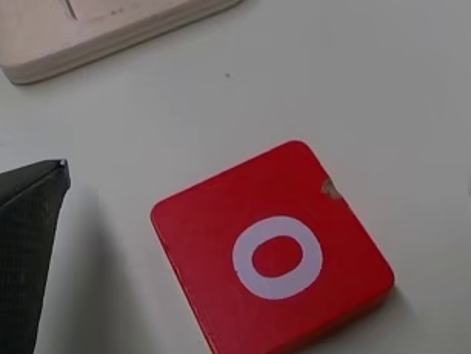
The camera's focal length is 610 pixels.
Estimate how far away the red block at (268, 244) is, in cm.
10.7
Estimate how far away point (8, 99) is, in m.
0.14
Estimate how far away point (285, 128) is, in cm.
12.9
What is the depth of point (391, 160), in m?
0.12
